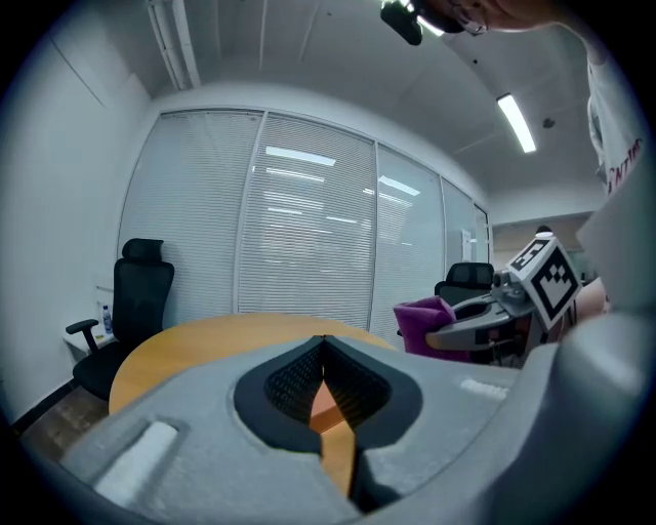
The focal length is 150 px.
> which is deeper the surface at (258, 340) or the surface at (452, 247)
The surface at (452, 247).
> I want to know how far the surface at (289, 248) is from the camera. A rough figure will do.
1.1 m, roughly.
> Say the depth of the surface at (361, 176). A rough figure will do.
Approximately 1.4 m.
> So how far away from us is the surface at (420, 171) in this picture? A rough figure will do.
I'd say 1.7 m.
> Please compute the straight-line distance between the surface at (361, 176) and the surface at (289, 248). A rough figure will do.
My estimate is 1.0 m.
